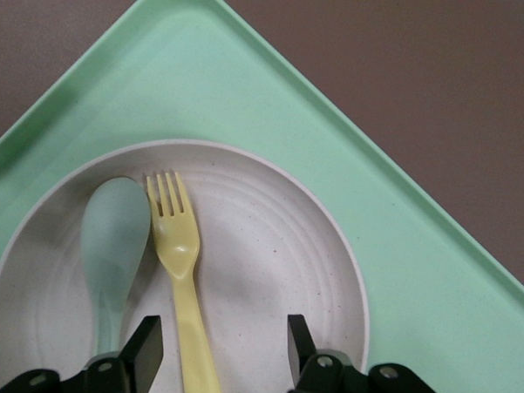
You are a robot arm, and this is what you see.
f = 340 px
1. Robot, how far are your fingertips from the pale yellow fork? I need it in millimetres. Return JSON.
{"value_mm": 40}
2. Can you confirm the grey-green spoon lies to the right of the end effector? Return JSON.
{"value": false}
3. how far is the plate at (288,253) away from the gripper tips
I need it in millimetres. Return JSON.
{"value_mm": 61}
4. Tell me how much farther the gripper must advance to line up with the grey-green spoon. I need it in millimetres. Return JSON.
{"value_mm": 15}
